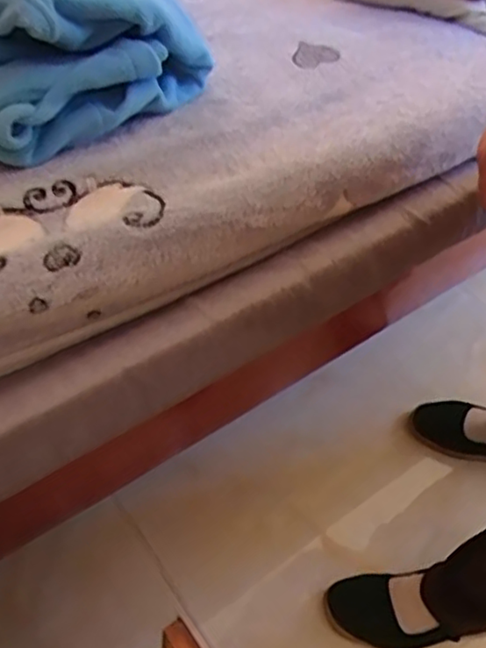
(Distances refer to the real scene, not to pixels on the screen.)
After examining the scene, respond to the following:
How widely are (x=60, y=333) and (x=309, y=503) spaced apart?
0.61 m

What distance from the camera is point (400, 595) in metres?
0.82

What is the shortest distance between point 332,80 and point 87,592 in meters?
0.71

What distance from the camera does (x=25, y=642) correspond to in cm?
80.5

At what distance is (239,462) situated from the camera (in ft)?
3.18

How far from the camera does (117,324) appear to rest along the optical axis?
0.49 m

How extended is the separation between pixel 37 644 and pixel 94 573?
0.362ft

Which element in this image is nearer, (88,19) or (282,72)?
(88,19)

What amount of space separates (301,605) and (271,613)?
0.143 feet

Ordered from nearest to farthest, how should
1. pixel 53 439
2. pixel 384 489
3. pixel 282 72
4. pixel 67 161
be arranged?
pixel 53 439
pixel 67 161
pixel 282 72
pixel 384 489

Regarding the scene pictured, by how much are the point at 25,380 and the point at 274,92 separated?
0.38 m

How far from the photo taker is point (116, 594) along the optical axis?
860 millimetres

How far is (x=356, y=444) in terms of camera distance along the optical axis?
1036 millimetres

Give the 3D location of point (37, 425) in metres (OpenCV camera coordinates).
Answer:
(-0.149, 0.074, 0.452)

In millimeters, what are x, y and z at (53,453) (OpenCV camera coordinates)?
(-145, 100, 480)

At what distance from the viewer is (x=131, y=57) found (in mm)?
529

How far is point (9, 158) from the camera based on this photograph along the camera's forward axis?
1.637 ft

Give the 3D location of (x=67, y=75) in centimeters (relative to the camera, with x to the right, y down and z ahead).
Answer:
(-13.9, -19.5, 50.4)

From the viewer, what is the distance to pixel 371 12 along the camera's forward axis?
768 mm

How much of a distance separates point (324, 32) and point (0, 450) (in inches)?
22.78

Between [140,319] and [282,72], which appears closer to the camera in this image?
[140,319]

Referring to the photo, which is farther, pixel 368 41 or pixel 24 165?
pixel 368 41

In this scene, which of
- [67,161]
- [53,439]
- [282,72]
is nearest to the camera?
[53,439]
